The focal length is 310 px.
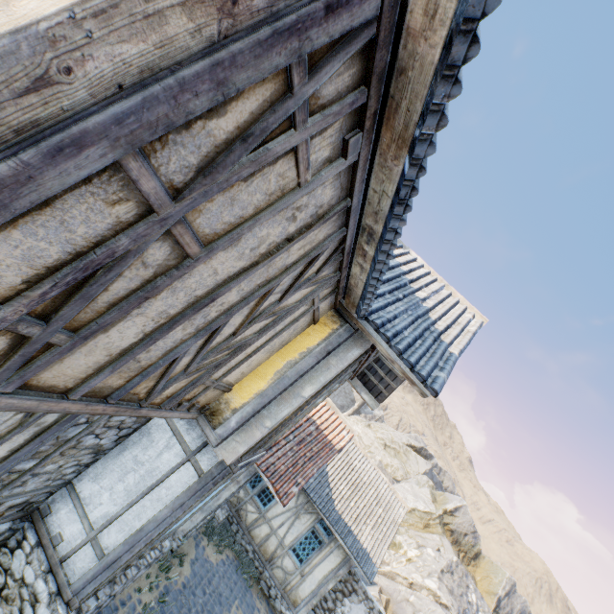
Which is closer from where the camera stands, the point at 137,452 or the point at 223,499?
the point at 137,452

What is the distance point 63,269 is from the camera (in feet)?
4.82

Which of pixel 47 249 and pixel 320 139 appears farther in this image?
pixel 320 139

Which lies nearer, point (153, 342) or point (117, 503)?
point (153, 342)

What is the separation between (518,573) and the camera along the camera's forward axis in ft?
201

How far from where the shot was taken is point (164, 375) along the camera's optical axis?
2.98 m

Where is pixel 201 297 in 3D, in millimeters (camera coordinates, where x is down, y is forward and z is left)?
(-72, 2439, 835)

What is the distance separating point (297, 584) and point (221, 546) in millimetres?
3675

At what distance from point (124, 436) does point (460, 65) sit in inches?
245

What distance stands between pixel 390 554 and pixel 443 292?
24391 millimetres

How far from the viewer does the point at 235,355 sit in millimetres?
3838

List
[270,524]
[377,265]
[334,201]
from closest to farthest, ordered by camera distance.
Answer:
1. [334,201]
2. [377,265]
3. [270,524]

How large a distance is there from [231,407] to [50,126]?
4.40 meters

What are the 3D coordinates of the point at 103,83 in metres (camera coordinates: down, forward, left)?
(-0.79, 1.08, 0.72)

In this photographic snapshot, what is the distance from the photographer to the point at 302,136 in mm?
1792

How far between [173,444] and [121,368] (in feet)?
11.3

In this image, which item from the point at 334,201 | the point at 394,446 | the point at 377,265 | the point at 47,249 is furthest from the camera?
the point at 394,446

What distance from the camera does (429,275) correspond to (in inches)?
302

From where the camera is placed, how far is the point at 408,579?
20750 mm

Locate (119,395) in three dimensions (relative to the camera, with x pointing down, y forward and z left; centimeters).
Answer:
(77, 267, 163)

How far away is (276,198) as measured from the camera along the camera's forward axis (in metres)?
2.12

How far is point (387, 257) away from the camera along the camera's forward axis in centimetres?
308

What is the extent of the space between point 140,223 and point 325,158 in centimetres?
130
